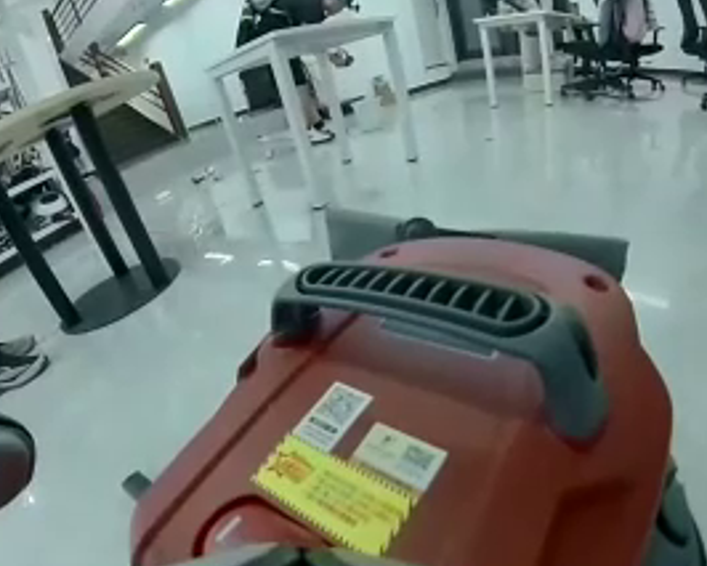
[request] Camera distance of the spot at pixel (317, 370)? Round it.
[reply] 18 cm
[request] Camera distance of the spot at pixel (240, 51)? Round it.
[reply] 158 cm
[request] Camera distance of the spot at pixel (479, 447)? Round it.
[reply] 13 cm
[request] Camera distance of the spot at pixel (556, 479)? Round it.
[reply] 12 cm
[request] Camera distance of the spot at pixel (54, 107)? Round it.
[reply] 93 cm
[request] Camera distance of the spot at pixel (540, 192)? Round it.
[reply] 151 cm
